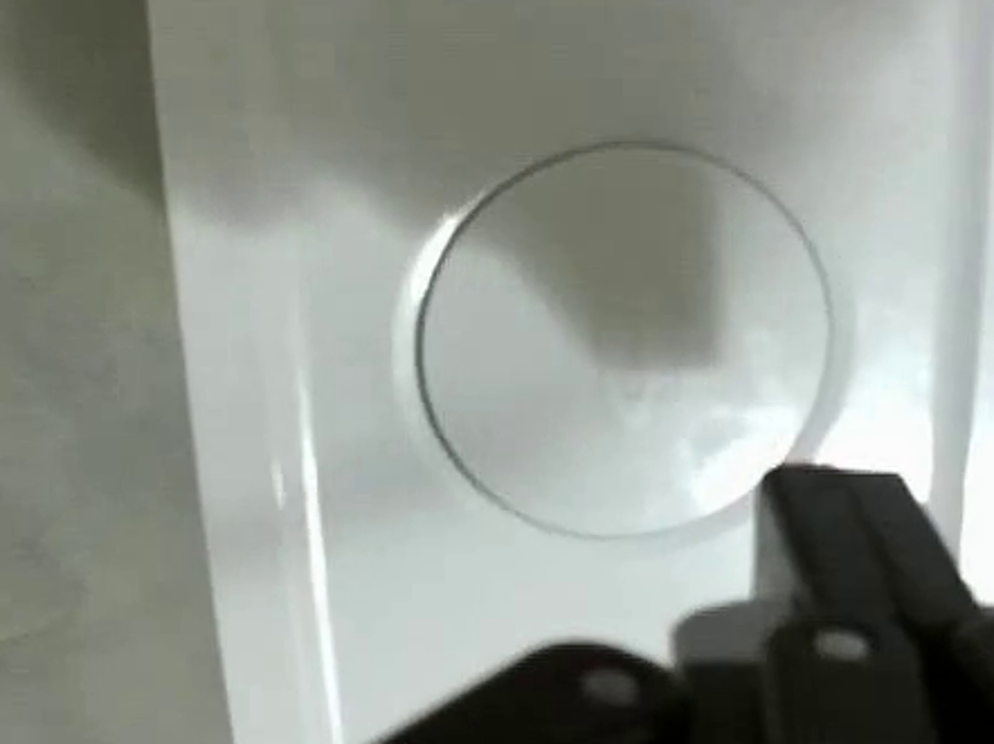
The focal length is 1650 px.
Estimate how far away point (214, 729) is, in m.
0.406
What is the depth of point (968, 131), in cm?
19.8
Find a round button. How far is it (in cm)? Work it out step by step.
Location: (626, 309)
Endpoints: (419, 341), (828, 341)
Span in the image = 828 - 419 = 409 px
Physical span: about 5.1 cm
Depth = focal length * physical span / span in the image = 1650 * 5.1 / 409 = 20.6 cm
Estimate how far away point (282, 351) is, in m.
0.198
